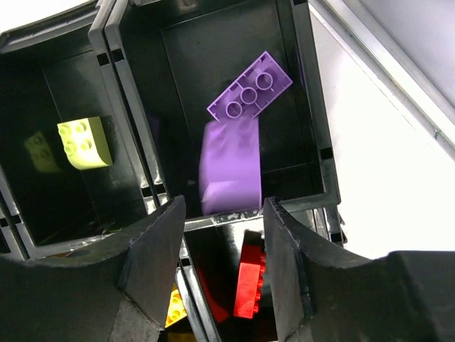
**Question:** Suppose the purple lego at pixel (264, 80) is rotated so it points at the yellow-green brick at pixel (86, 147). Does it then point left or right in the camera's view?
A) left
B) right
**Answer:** A

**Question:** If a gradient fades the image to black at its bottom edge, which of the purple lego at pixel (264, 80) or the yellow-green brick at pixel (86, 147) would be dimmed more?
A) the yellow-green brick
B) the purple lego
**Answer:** A

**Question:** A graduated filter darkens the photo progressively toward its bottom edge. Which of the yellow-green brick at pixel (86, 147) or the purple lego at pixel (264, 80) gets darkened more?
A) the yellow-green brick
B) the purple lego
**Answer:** A

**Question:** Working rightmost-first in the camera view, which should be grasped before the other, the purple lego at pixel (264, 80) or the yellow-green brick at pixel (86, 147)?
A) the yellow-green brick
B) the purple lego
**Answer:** B

